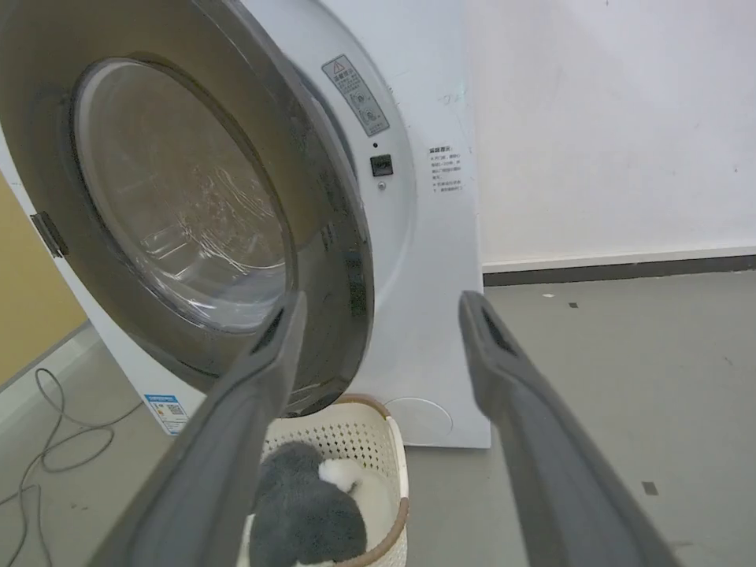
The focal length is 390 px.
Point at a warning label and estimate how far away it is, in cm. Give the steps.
Position in the image: (339, 69)
Edges: (333, 60), (381, 131)
Size in pixels = √((381 − 333)² + (131 − 60)²) = 86 px
Actual size ≈ 8.1 cm
Distance from the camera = focal length × actual size ÷ size in pixels = 390 × 8.1 ÷ 86 = 36.7 cm
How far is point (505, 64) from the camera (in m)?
0.778
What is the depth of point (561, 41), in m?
0.741
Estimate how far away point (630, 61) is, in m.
0.737
